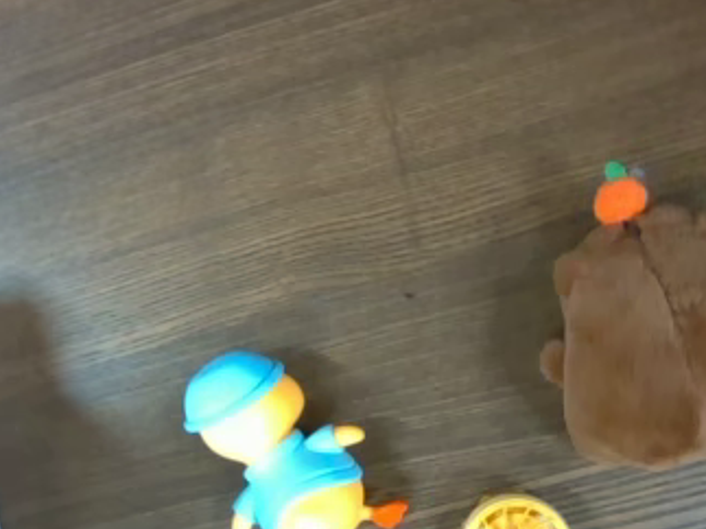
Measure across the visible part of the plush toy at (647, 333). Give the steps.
Real size ~ 12.2 cm
Edge pixels: (599, 191), (690, 461)
Size in the image = sqrt((690 - 599)**2 + (461 - 191)**2) = 285 px
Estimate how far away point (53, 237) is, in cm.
38.3
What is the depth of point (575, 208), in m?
0.353
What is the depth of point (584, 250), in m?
0.309
